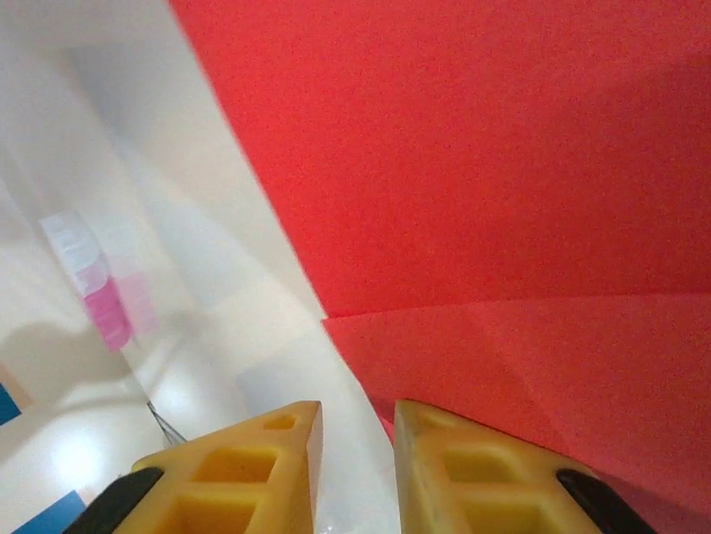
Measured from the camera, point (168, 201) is 16 cm away.
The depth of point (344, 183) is 8 cm.
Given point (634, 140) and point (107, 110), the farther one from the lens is point (107, 110).
